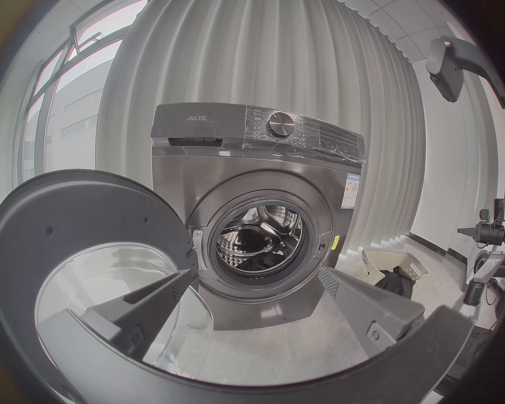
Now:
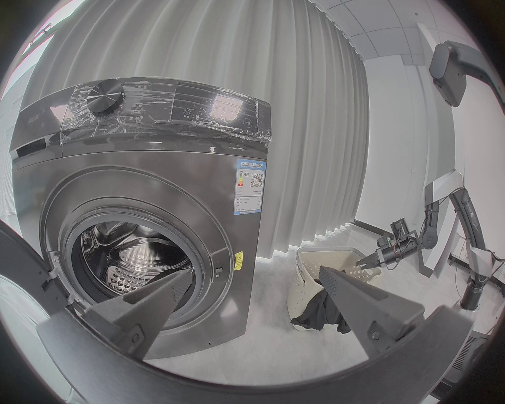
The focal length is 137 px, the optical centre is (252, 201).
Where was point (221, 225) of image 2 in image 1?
[333, 214]
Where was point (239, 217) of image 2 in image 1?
[343, 210]
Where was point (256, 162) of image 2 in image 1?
[356, 176]
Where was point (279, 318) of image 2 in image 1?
[338, 308]
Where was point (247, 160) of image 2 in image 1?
[352, 174]
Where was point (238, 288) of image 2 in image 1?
[327, 266]
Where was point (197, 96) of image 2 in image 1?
[330, 133]
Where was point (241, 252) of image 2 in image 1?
[338, 236]
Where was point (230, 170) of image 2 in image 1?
[343, 179]
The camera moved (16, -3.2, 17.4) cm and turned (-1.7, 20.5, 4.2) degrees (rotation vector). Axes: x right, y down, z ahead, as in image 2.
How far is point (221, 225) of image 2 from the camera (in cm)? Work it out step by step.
Match in image 1: (333, 214)
Lens distortion: too large to triangulate
Depth: about 26.2 cm
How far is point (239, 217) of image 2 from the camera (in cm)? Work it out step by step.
Match in image 1: (343, 210)
Lens distortion: too large to triangulate
Depth: about 27.8 cm
